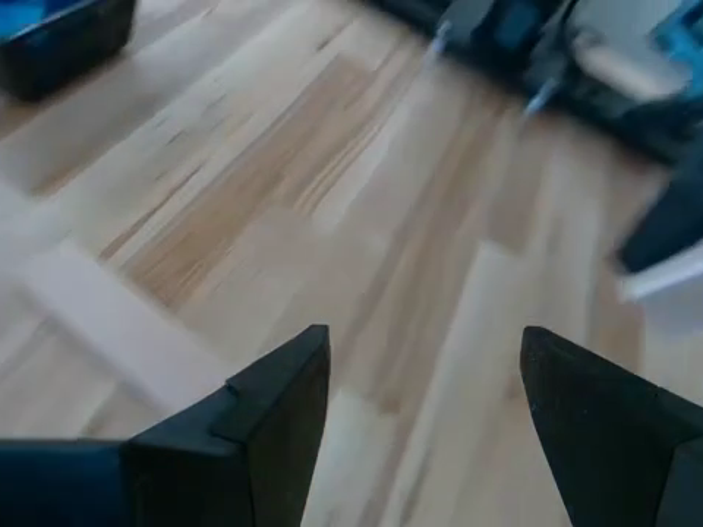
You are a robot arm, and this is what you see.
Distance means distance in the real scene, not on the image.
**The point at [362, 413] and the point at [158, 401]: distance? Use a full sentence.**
From the point at [362, 413] to the point at [158, 401] it is 9.4 centimetres.

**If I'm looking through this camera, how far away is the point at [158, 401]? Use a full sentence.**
From where the picture was taken, the point at [158, 401] is about 21.8 centimetres away.

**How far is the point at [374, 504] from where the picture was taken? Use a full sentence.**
Seen from the camera, the point at [374, 504] lies at a depth of 21.6 centimetres.

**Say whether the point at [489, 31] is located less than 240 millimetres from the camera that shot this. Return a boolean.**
false

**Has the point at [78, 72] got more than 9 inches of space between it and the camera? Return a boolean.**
true

